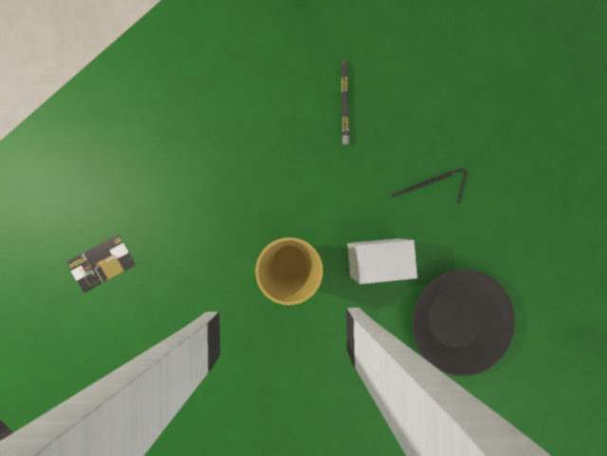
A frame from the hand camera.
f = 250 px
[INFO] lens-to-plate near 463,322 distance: 40.4cm.
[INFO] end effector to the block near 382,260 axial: 20.4cm.
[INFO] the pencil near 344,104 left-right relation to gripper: Right.
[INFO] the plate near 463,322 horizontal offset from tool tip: 27.7cm to the right.
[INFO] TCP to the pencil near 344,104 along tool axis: 24.5cm.
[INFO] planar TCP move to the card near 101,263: 29.0cm to the left / 0.6cm up.
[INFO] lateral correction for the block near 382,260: 12.6cm to the right.
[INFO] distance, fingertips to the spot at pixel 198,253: 28.9cm.
